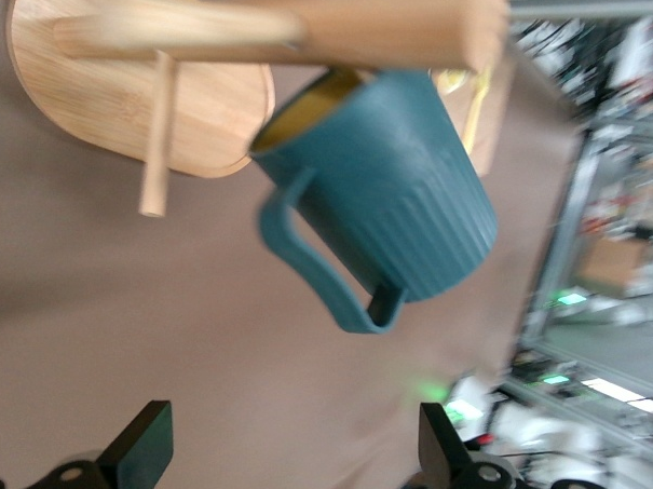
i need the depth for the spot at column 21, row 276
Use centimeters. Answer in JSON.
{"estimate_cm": 29.9}
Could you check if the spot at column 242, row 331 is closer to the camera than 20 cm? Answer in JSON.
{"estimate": false}
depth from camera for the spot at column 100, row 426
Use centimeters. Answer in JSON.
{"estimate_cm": 38.3}
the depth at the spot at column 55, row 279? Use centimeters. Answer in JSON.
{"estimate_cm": 31.8}
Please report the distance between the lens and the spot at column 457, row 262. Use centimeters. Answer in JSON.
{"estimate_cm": 19.0}
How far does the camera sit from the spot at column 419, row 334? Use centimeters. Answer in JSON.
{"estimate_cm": 95.7}
